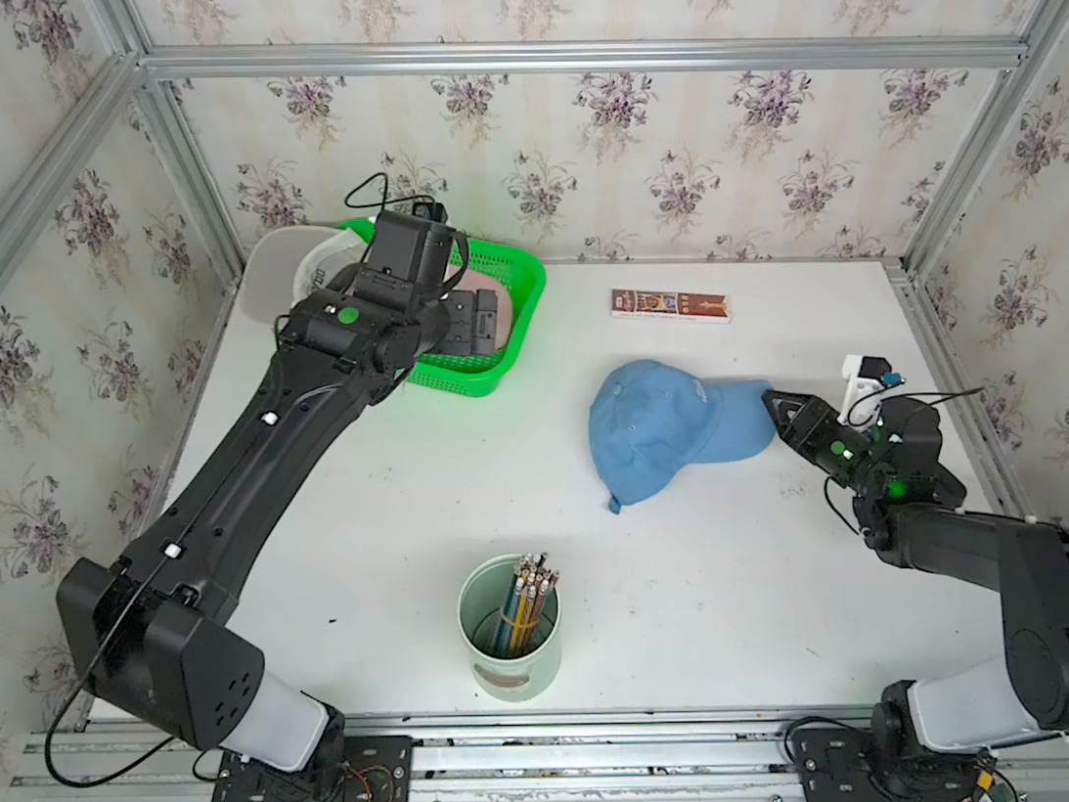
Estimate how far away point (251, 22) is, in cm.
94.8
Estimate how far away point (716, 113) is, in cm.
107.0
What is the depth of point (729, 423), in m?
0.92
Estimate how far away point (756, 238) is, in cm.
123.8
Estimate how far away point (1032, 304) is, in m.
1.02
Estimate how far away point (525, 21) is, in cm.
96.4
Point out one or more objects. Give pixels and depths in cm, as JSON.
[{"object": "green pencil cup", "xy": [518, 679], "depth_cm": 72.6}, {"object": "coloured pencils bundle", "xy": [535, 578], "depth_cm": 69.9}]
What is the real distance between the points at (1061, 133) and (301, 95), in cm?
104.8
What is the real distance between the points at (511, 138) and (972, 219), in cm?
74.9
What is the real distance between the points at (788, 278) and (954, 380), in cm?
30.1
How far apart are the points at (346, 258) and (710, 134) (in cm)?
59.8
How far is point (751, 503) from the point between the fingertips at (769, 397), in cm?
13.8
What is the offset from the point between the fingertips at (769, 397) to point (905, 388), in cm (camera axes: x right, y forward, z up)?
12.3, -10.4, 2.0
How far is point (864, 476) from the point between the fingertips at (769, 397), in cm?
17.1
